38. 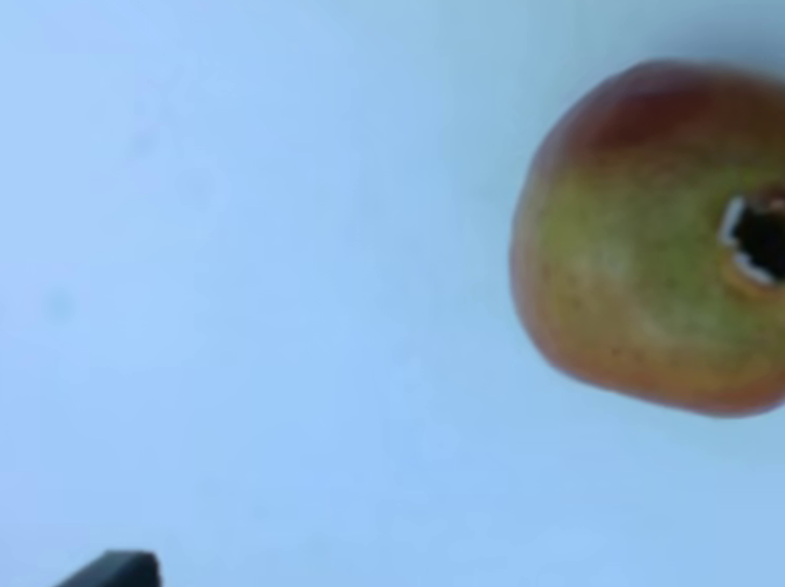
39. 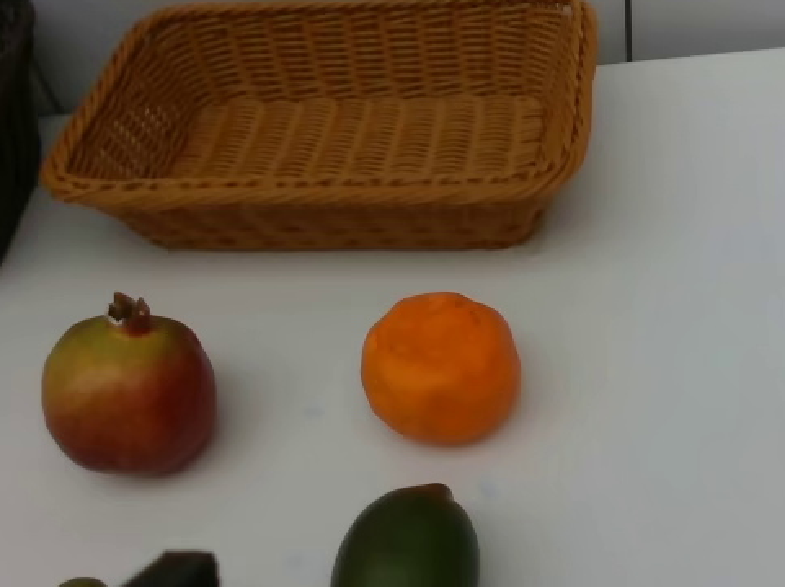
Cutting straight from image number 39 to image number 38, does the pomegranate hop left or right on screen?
Right
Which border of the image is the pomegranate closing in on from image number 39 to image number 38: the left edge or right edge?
Right edge
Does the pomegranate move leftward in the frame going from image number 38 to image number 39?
Yes
